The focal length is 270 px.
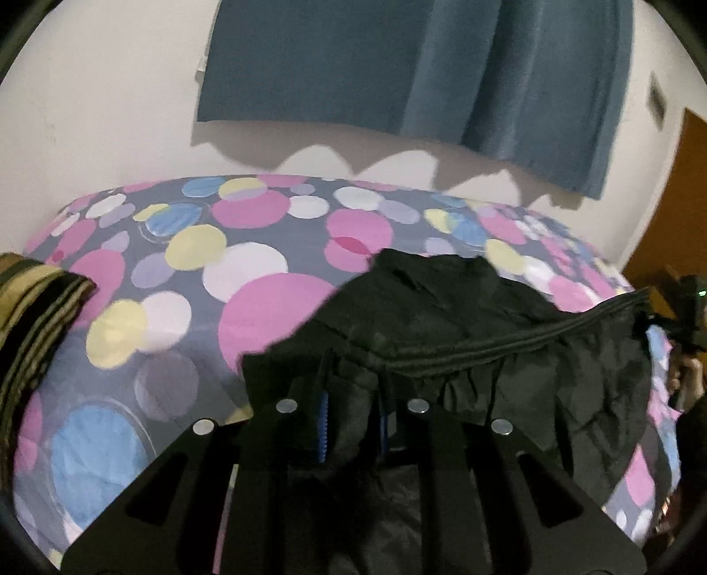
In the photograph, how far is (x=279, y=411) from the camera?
0.073 metres

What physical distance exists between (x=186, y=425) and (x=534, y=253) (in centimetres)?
72.0

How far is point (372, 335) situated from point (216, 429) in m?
0.222

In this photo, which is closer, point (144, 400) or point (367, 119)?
point (144, 400)

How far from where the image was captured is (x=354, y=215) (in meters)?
0.489

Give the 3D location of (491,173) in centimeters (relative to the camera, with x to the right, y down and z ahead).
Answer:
(45.9, -37.3, 76.7)

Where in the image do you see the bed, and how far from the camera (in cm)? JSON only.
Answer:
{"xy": [274, 304], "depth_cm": 31.2}

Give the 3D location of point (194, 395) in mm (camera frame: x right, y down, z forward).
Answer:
(-149, 103, 209)

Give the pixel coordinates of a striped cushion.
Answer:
(35,319)

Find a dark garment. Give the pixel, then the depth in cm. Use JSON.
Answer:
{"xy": [464, 309], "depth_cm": 34.7}

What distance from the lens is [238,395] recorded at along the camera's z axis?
223mm

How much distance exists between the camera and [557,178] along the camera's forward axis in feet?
2.269

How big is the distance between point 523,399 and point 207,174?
77.4 centimetres

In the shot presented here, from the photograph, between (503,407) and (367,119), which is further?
(367,119)

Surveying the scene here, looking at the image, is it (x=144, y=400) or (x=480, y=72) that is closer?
(x=144, y=400)

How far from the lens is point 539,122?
0.587 metres

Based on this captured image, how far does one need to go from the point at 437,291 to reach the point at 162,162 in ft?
2.307

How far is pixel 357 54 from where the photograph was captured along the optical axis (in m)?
0.394

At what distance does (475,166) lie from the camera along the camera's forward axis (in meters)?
0.741

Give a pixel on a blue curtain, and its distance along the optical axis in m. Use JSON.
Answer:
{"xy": [420, 66], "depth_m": 0.424}

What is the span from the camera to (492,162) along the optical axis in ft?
2.427
